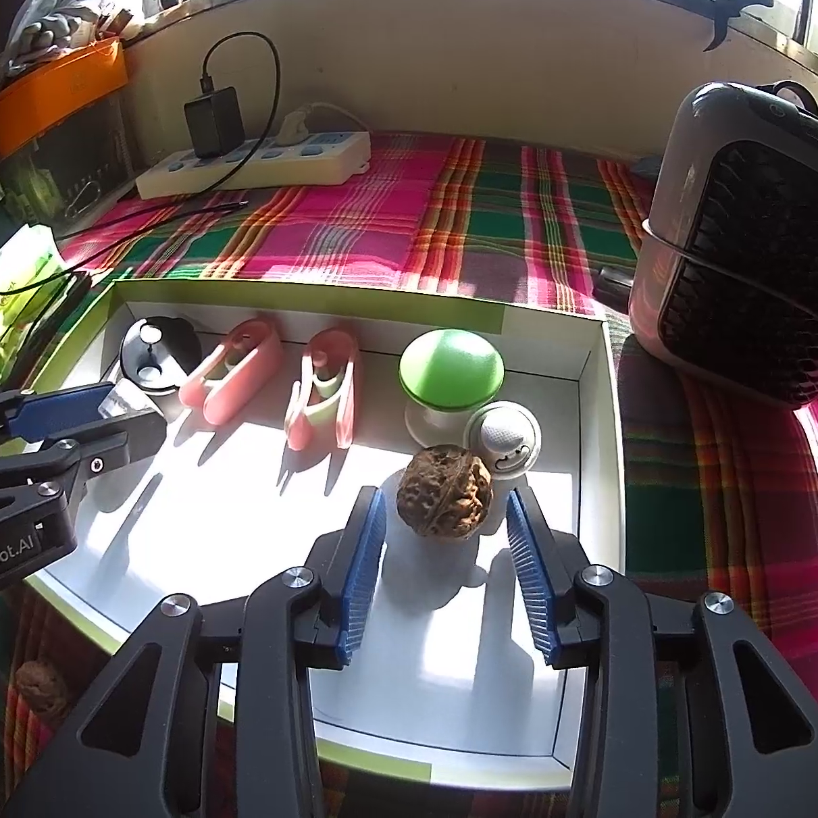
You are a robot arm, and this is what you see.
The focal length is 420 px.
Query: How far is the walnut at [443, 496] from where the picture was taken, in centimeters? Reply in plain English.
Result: The walnut at [443, 496] has a depth from the camera of 11.3cm.
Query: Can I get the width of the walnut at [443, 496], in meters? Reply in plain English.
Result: The estimated width of the walnut at [443, 496] is 0.027m.
